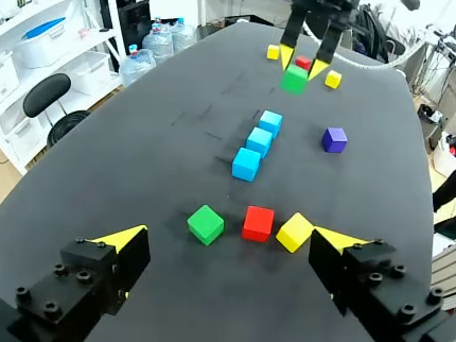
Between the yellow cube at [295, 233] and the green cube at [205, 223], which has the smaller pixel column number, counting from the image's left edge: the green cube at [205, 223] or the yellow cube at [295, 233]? the green cube
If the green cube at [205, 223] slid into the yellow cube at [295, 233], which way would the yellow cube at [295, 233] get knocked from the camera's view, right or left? right
